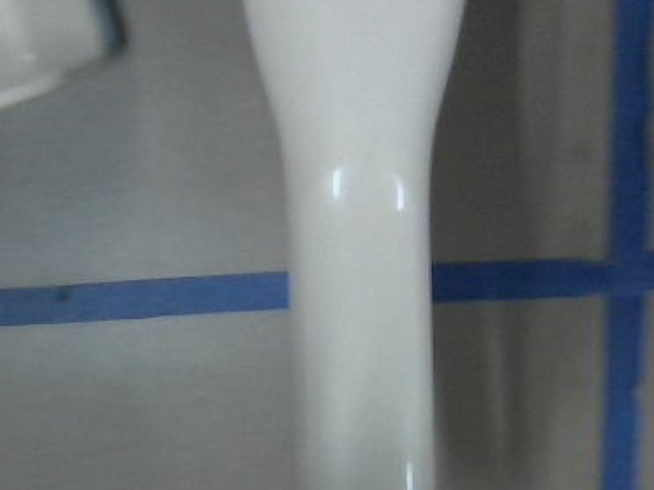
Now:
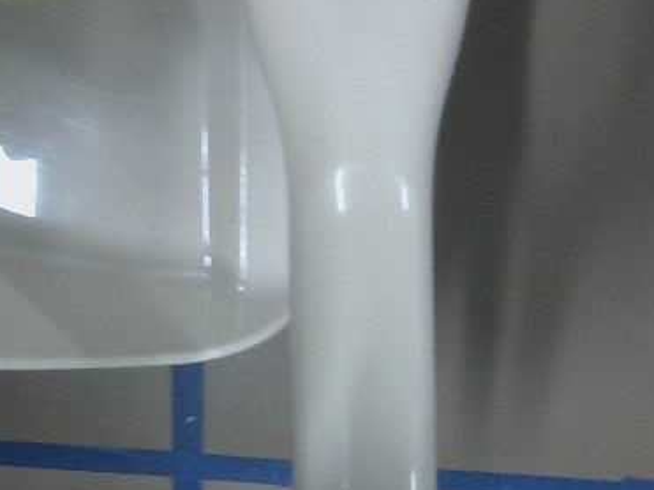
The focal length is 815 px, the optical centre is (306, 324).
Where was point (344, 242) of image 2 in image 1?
moved
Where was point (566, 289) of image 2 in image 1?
out of view
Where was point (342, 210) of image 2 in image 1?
moved
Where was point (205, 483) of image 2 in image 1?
out of view
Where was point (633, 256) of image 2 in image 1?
out of view
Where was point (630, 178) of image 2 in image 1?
out of view
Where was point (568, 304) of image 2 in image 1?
out of view
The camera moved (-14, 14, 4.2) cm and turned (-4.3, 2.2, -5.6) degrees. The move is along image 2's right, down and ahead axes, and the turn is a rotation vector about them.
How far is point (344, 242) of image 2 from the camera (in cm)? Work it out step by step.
In image 1: it moved, so can't triangulate
Estimated depth ≈ 12.3 cm
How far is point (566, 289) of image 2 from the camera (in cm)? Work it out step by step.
In image 1: out of view, so can't triangulate
Estimated depth ≈ 22.8 cm
